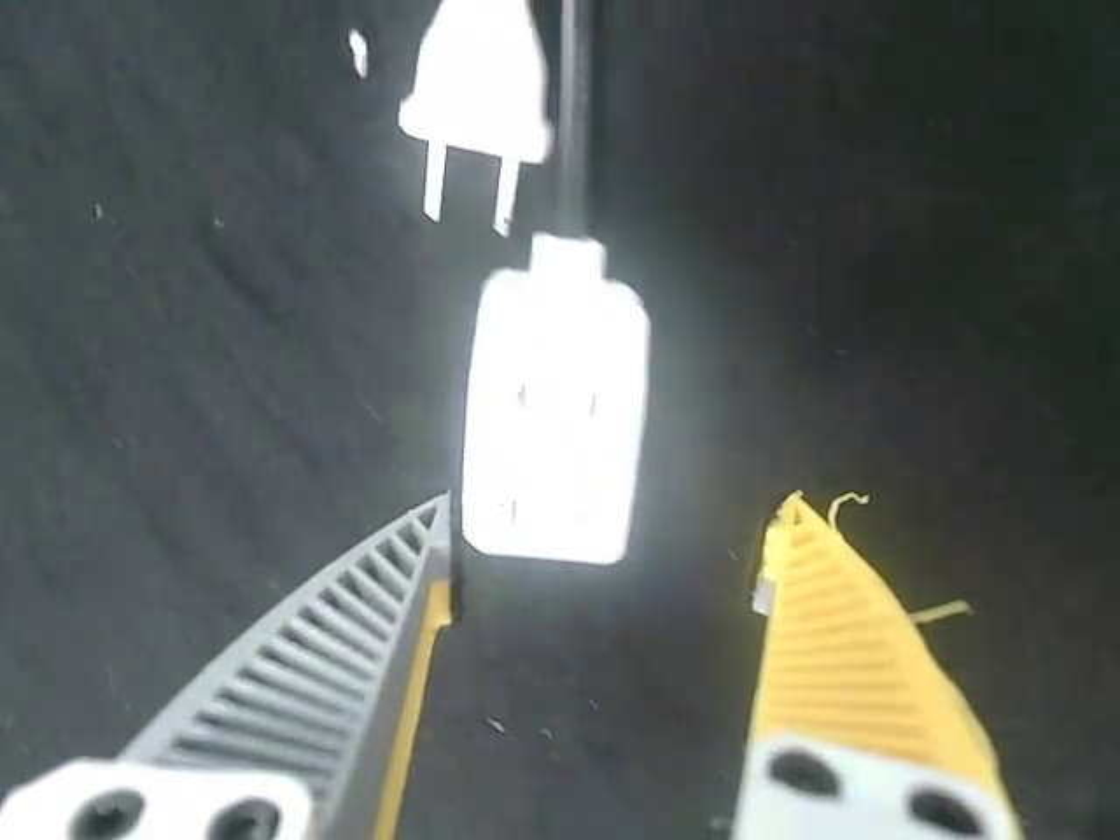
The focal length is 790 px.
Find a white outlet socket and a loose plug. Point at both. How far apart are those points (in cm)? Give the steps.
White outlet socket: pixel (552, 422), depth ≈ 13.3 cm
Loose plug: pixel (476, 84), depth ≈ 12.1 cm
Offset across the image ≈ 5.3 cm
Depth offset = 13.3 - 12.1 = 1.2 cm
Distance = sqrt(offset across the image^2 + depth offset^2) = sqrt(5.3^2 + 1.2^2) = 5.4 cm
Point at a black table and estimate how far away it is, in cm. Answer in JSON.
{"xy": [212, 349], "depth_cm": 15.4}
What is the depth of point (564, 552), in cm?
14.3
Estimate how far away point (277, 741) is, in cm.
8.1
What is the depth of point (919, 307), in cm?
14.4
